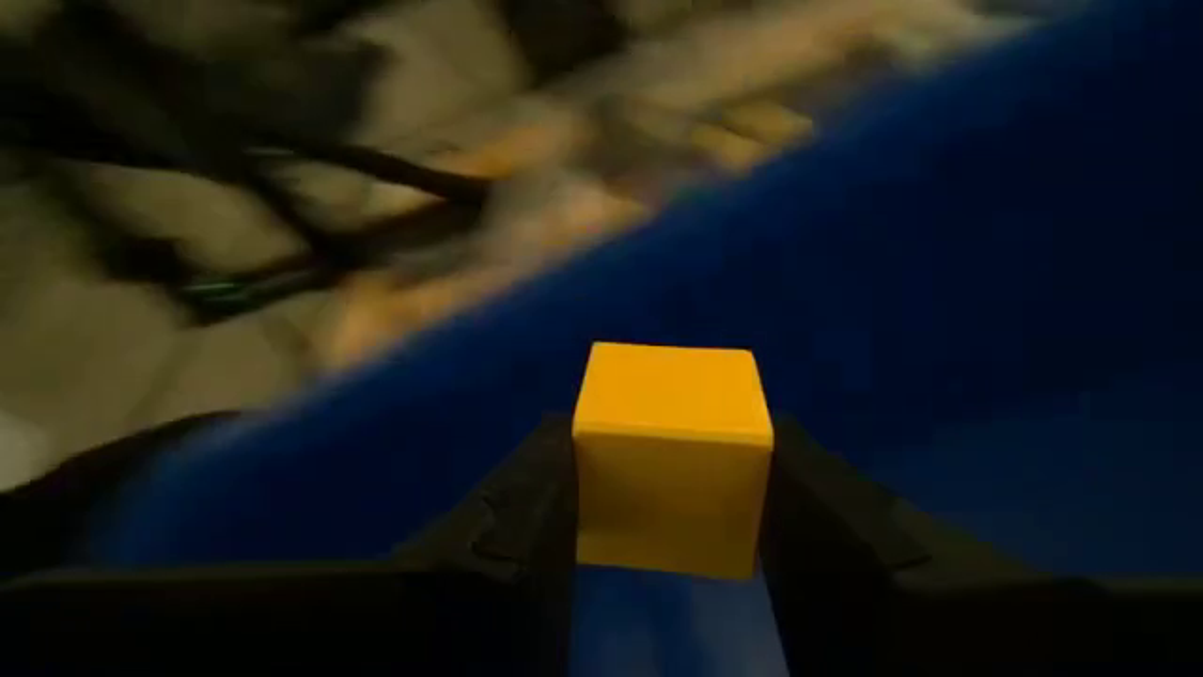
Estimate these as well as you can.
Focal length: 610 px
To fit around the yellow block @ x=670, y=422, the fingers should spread 28 millimetres.
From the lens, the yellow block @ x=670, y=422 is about 90 millimetres away.
